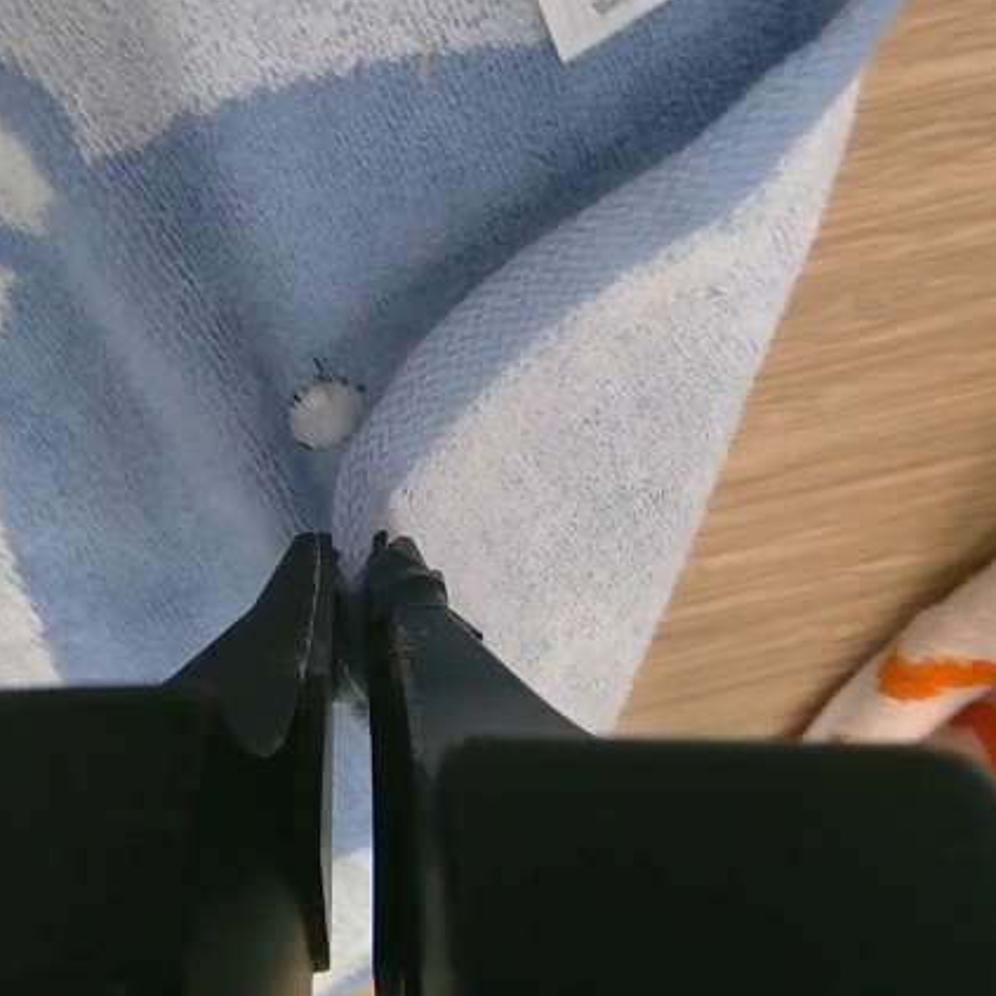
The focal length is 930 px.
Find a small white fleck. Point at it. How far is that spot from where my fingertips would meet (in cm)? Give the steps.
Where the fingertips would meet: at (355, 562), depth ≈ 14.9 cm
Small white fleck: at (326, 406), depth ≈ 17.0 cm
Ahead = object depth − fingertip depth = 17.0 − 14.9 = 2.1 cm
Right of the fingertips ≈ -0.6 cm
Down from the fingertips ≈ -2.6 cm
Total distance = √(ahead² + right² + down²) = √(2.1² + (-0.6)² + (-2.6)²) = 3.4 cm
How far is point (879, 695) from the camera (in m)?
0.20
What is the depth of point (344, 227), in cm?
15.7
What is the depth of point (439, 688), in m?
0.09
